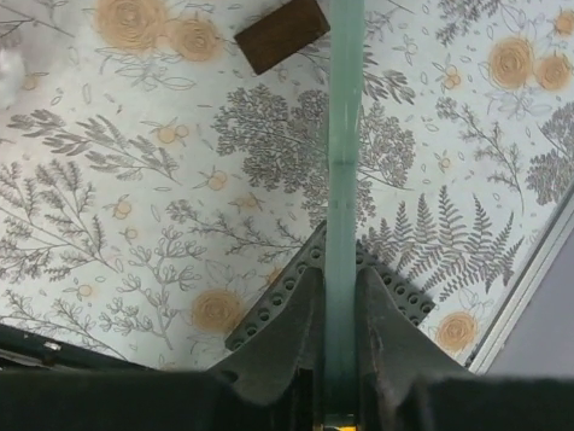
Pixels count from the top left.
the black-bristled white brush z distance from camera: no black-bristled white brush visible
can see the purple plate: no
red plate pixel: not in this picture
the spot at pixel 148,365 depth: 424 mm
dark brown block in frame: yes
